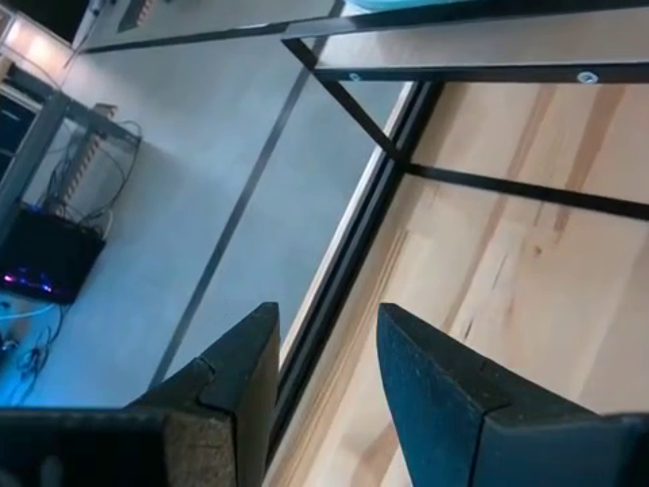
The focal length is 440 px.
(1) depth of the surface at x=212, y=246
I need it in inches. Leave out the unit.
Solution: 77.5
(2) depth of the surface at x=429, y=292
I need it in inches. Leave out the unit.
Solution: 13.8
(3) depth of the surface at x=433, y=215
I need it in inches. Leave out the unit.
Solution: 14.7
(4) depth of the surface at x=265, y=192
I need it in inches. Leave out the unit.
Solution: 74.0
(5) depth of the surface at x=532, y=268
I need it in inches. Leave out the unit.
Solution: 12.4
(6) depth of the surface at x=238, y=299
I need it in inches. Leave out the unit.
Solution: 68.5
